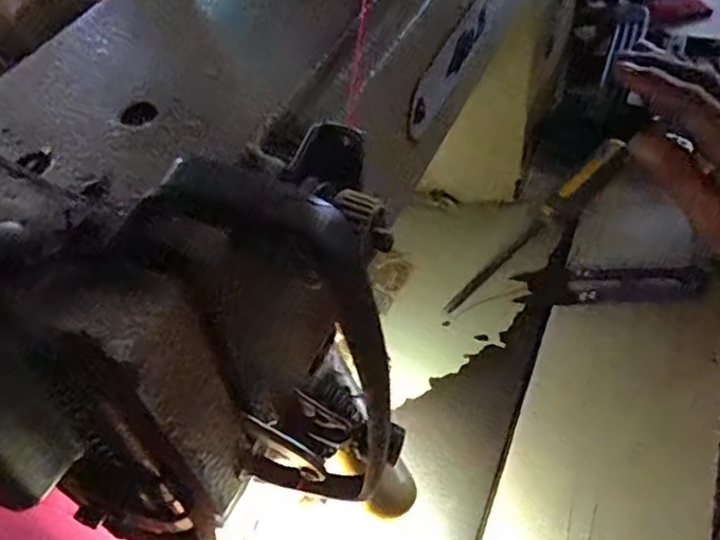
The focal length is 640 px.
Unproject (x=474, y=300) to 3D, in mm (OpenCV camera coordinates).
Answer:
(66, 17, 367)

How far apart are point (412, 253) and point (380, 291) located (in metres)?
0.034

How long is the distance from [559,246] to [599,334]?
0.201 ft

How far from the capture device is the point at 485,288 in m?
0.371

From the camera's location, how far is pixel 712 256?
1.212 feet

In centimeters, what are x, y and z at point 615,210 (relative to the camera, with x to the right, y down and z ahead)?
(15.1, -3.5, 38.0)

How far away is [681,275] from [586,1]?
0.663 feet

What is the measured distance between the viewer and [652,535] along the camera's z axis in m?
0.283

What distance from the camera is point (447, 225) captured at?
0.409 m

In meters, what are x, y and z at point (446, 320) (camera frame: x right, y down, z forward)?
(0.049, 0.028, 0.364)

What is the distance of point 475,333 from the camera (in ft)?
1.172

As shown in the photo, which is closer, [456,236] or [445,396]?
[445,396]

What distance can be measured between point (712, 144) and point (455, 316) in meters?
0.166

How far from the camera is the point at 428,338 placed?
1.165 feet

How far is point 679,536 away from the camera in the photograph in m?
0.282

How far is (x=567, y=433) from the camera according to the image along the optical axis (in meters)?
0.317

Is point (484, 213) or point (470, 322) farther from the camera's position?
point (484, 213)

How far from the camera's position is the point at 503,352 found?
0.350 meters

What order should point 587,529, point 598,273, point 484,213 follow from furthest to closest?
point 484,213, point 598,273, point 587,529

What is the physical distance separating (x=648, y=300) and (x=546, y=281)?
0.057 meters

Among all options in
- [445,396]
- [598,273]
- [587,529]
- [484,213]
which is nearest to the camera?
[587,529]
